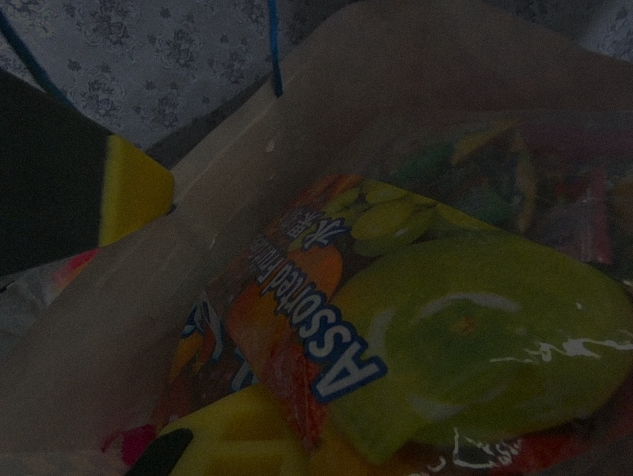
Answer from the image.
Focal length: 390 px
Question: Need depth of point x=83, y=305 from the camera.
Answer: about 15 centimetres

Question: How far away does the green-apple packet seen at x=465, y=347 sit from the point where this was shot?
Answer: about 6 centimetres

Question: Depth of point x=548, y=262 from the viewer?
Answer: about 7 centimetres

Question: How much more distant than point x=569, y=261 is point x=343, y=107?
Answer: about 15 centimetres

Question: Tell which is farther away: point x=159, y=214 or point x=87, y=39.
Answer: point x=87, y=39

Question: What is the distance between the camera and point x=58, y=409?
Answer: about 16 centimetres

